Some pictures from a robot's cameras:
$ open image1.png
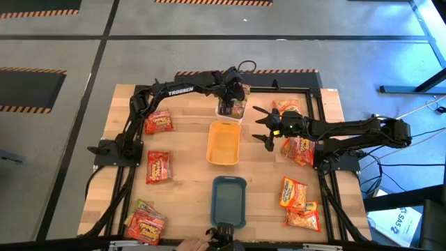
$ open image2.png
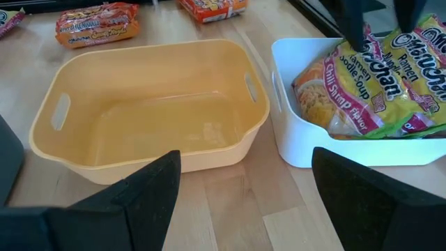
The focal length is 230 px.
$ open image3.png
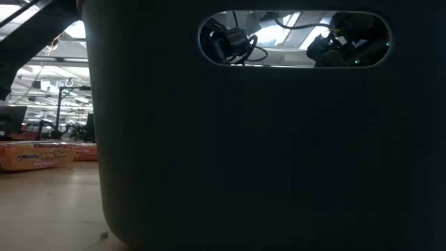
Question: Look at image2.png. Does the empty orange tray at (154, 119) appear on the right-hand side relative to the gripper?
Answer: no

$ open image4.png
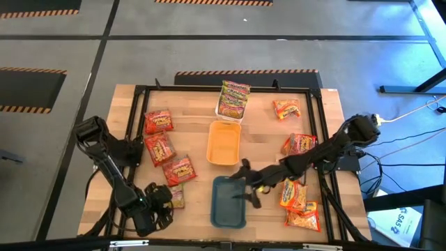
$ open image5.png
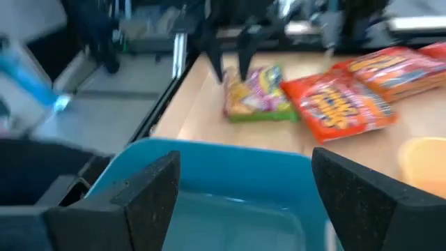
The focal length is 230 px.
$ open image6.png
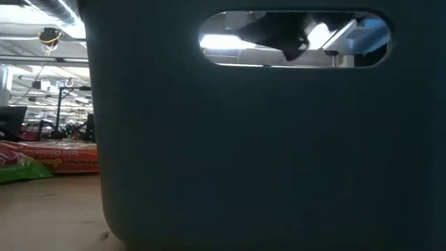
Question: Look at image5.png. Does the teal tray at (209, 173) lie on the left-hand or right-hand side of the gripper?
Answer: left

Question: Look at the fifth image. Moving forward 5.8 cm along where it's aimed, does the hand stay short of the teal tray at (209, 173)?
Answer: yes

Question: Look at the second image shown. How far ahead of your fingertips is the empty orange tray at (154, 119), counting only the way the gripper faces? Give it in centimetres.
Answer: about 18.3 cm

